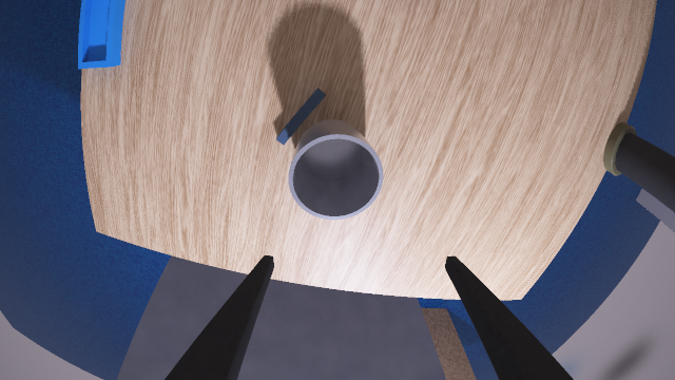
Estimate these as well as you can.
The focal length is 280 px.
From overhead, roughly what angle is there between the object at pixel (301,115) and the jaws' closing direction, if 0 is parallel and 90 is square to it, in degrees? 49°.
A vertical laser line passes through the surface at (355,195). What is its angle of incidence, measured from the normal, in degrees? 87°.
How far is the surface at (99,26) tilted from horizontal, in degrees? 0°.
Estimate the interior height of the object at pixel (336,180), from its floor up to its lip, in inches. 2 inches.
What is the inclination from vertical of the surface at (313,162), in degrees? 90°.
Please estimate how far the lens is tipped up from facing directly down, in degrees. 29°.
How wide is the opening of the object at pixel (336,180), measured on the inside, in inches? 3 inches.
